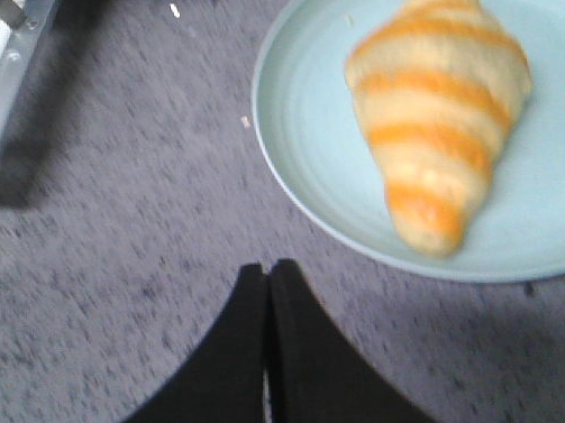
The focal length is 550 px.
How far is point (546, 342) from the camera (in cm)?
22.2
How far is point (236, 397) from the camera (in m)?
0.068
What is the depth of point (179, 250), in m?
0.268
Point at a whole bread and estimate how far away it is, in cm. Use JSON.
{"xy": [439, 111], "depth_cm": 23.3}
